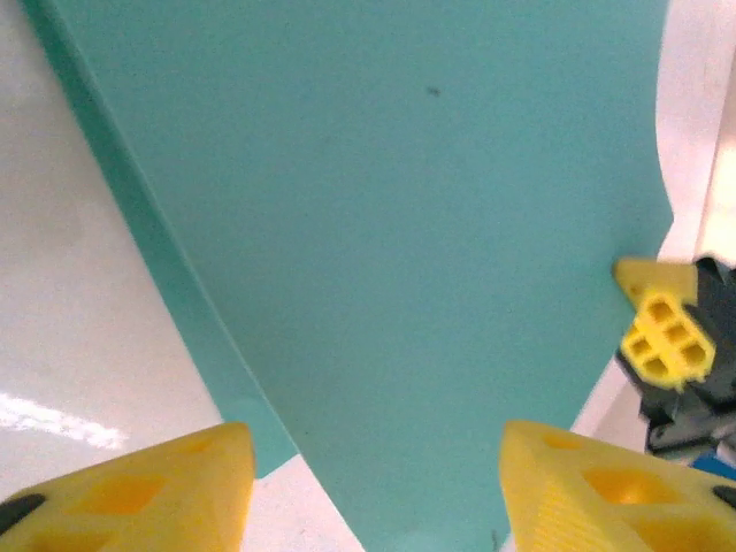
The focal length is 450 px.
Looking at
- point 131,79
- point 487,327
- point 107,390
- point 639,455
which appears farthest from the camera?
point 487,327

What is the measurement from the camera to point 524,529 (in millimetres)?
81

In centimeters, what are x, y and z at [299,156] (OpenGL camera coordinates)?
(-2.1, 3.6, -13.9)

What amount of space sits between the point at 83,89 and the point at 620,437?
887 millimetres

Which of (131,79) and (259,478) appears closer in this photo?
(131,79)

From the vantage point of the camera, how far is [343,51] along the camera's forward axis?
0.142m

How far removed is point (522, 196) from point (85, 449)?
0.194 meters

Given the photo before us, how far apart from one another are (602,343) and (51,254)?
9.03 inches

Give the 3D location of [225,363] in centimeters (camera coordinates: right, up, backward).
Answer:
(-5.3, -3.3, -16.9)

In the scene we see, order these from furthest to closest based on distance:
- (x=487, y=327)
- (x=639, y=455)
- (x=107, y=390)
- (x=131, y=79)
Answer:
1. (x=487, y=327)
2. (x=107, y=390)
3. (x=131, y=79)
4. (x=639, y=455)

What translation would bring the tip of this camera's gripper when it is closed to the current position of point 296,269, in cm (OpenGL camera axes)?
(-2.4, 3.7, -4.6)

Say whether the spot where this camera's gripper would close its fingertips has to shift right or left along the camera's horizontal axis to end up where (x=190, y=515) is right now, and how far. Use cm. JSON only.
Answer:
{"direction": "left", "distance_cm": 2.7}

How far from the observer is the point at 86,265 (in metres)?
0.124

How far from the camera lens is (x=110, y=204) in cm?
12.1

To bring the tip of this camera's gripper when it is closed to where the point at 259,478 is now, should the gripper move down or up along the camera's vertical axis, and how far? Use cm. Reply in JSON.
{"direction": "down", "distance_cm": 6.0}

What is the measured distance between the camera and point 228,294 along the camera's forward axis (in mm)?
129

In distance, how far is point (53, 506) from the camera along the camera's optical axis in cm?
6.2

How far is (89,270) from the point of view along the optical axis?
0.124 meters

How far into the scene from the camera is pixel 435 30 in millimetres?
165

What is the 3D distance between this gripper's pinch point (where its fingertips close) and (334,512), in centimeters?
20.4

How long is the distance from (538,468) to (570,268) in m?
0.165

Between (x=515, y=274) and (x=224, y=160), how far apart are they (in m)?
0.129

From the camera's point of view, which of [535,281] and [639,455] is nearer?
[639,455]

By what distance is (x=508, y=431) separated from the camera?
0.289ft

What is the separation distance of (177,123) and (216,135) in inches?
0.41

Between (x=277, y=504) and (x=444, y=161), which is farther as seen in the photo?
(x=277, y=504)

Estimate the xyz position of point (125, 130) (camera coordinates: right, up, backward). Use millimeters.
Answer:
(-61, 37, -113)
